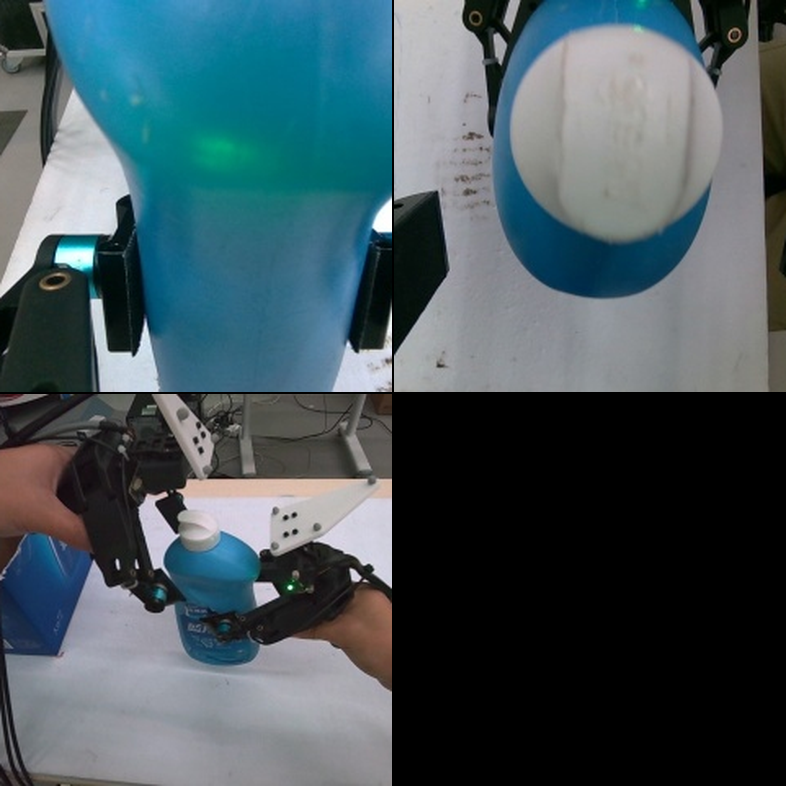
From the lens, pixel (780, 143) is about 17.7 inches away.
The depth of pixel (719, 95) is 11.7 inches.
Along the camera's viewing axis, pixel (476, 124) is 11.3 inches out.
Pixel (401, 52) appears at a camera distance of 11.3 inches.
Seen from the camera, pixel (448, 368) lies at a depth of 10.6 inches.
